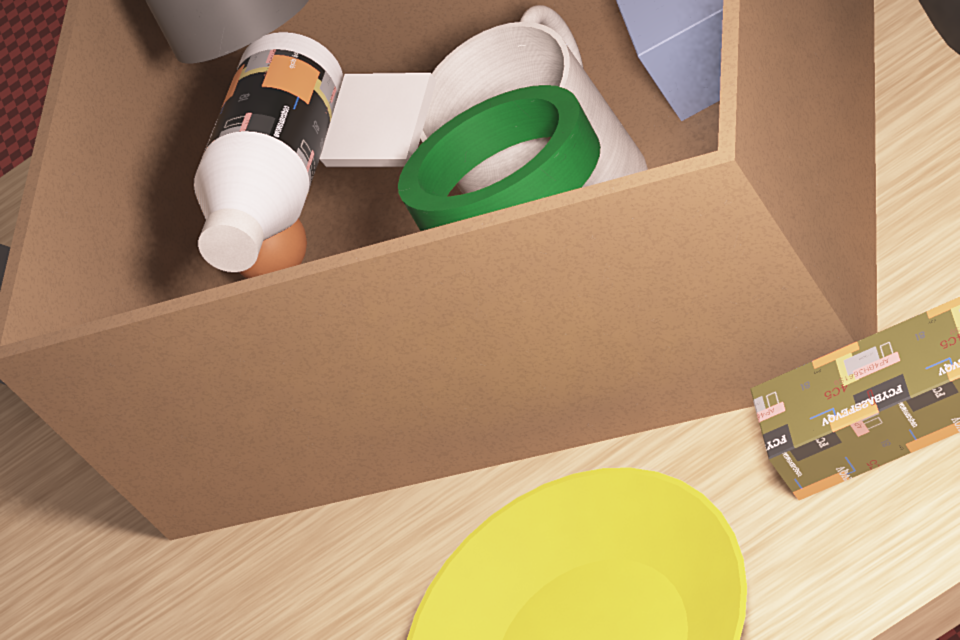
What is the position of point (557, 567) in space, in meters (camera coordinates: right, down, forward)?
(0.037, 0.119, 1.332)

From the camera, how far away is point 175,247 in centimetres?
153.8

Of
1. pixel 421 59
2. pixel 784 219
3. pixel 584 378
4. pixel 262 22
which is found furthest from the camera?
pixel 421 59

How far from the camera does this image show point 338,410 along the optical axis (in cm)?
137.0

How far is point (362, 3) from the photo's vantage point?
1.561 meters

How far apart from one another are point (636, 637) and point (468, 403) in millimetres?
149

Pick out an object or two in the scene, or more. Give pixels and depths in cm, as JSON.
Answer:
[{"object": "tile", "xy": [378, 119], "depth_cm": 142.8}]

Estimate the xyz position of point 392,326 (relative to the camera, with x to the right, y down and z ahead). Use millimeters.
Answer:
(-41, 3, 1312)

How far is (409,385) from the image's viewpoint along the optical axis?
1.349 meters

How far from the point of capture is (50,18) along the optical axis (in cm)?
306.1

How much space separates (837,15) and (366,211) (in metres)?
0.305

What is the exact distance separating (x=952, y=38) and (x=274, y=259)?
0.389 m

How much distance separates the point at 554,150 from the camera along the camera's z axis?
1301 mm

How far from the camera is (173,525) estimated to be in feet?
4.810

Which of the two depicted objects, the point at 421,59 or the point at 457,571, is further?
the point at 421,59

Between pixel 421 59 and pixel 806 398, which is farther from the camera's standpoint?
pixel 421 59

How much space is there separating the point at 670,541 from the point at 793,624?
0.079 m

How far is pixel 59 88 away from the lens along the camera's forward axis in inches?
57.77
